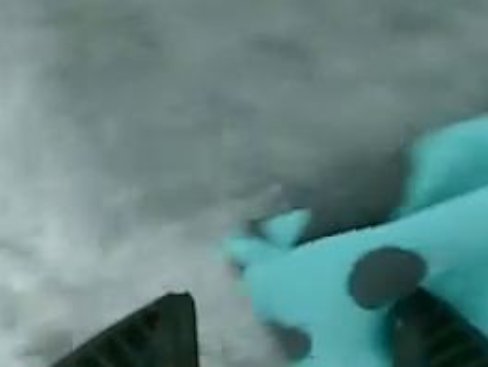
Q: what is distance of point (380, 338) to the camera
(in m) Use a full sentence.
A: Point (380, 338) appears at a camera distance of 0.118 m.
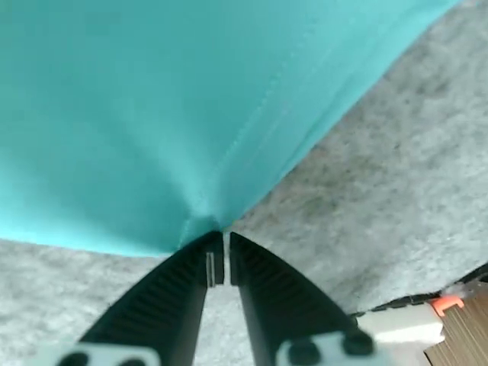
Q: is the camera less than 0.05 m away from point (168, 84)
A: no
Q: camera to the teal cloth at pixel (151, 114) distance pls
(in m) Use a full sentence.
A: The camera sees the teal cloth at pixel (151, 114) at a depth of 0.099 m.
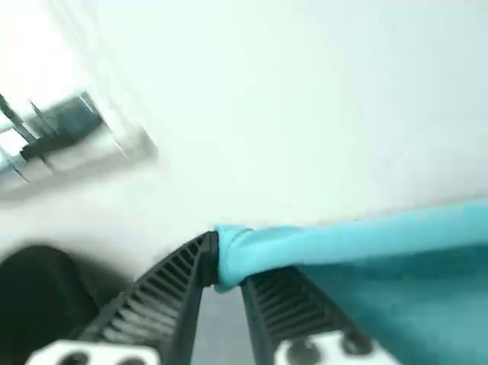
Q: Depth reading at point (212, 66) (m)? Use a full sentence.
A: Point (212, 66) has a depth from the camera of 0.473 m.
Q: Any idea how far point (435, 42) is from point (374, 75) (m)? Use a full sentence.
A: The straight-line distance between point (435, 42) and point (374, 75) is 0.075 m.
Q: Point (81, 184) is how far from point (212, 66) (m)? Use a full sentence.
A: The direct distance between point (212, 66) and point (81, 184) works out to 0.304 m.
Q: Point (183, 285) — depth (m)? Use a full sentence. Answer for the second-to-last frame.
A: The z-distance from the camera to point (183, 285) is 0.101 m.
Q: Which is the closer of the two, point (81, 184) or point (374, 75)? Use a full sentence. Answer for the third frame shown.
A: Looking at point (81, 184) and point (374, 75), what sits nearer the lens is point (374, 75).
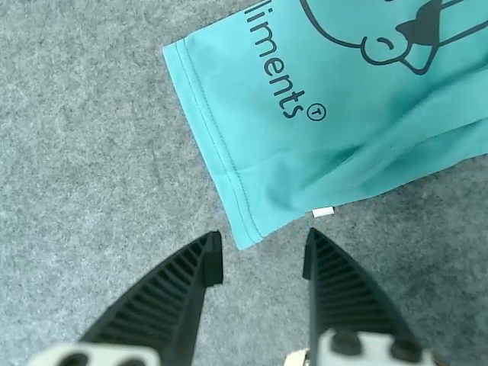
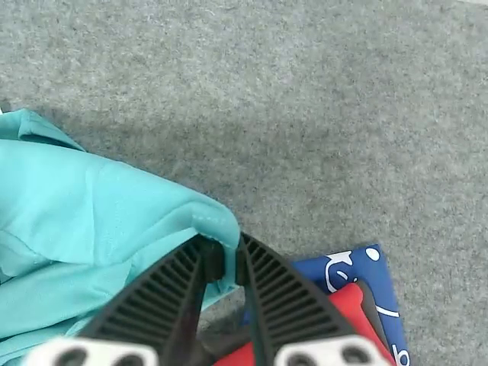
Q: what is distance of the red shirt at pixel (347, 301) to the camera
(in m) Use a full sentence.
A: The z-distance from the camera to the red shirt at pixel (347, 301) is 0.230 m.
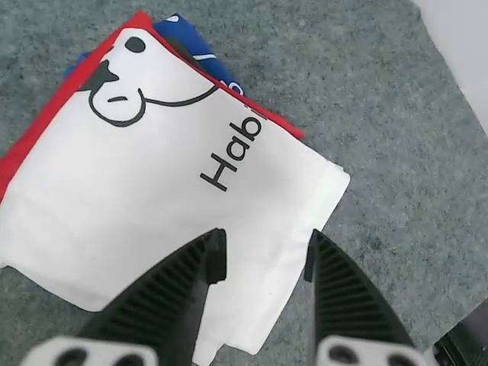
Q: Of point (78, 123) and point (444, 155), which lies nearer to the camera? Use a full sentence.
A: Of point (78, 123) and point (444, 155), the lower depth value goes to point (78, 123).
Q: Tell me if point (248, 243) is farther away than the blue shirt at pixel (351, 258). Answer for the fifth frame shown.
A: no
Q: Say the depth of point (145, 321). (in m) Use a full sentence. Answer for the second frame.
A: The distance from the camera to point (145, 321) is 0.088 m.
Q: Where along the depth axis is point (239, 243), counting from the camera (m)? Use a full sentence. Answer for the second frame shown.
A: From where the picture was taken, point (239, 243) is about 0.123 m away.
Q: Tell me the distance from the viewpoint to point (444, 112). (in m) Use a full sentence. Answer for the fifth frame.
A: Point (444, 112) has a depth from the camera of 0.311 m.
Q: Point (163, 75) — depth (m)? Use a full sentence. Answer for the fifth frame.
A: Looking through the camera, point (163, 75) is about 0.281 m away.
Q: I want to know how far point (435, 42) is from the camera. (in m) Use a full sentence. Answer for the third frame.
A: Point (435, 42) sits 0.421 m from the camera.
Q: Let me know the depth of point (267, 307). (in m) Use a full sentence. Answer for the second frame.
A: The z-distance from the camera to point (267, 307) is 0.094 m.
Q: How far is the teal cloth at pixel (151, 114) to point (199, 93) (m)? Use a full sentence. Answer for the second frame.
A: Between the teal cloth at pixel (151, 114) and point (199, 93), the distance is 0.015 m.
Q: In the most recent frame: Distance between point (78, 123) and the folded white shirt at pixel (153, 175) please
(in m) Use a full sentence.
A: The distance separating point (78, 123) and the folded white shirt at pixel (153, 175) is roughly 0.048 m.
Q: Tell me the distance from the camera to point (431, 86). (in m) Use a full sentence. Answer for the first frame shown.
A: The scene depth at point (431, 86) is 0.132 m.
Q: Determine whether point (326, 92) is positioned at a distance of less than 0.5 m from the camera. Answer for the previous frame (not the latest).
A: yes
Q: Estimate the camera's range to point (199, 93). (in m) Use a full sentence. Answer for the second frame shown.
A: The distance from the camera to point (199, 93) is 0.099 m.
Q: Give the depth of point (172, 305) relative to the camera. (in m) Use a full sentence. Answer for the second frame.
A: The distance between the lens and point (172, 305) is 0.094 m.
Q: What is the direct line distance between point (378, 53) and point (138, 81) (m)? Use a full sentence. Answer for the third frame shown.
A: The direct distance between point (378, 53) and point (138, 81) works out to 0.323 m.
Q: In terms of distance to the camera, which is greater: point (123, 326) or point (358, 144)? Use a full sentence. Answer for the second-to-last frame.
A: Between point (358, 144) and point (123, 326), the one that lies farther from the camera is point (358, 144).
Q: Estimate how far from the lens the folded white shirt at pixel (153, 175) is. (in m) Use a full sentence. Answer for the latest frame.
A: Measured from the camera, the folded white shirt at pixel (153, 175) is 0.198 m away.
